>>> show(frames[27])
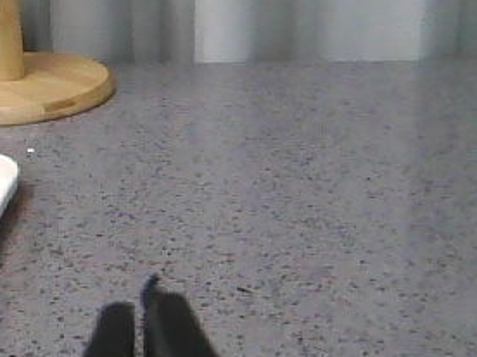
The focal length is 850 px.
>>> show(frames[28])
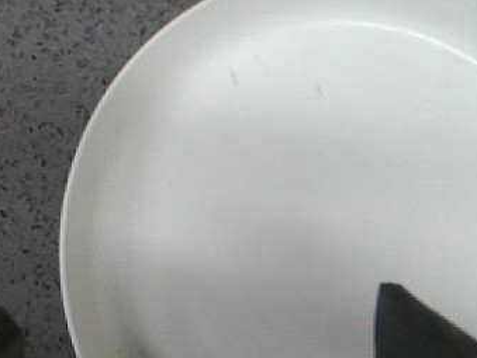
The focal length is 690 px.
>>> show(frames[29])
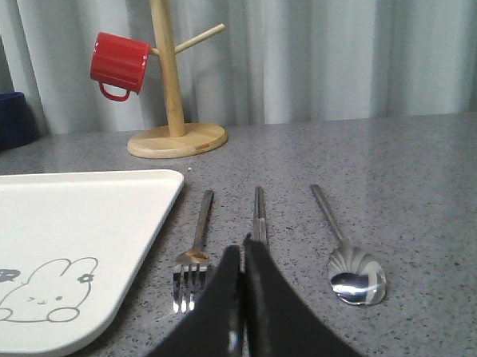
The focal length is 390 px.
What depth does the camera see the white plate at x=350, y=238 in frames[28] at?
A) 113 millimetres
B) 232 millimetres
B
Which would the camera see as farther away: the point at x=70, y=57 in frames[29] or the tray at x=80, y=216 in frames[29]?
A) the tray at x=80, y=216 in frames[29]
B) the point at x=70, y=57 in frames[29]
B
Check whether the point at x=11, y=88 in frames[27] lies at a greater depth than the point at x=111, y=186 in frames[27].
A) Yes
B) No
A
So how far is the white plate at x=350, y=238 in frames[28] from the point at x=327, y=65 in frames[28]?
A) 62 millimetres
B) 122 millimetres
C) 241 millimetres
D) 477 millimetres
A
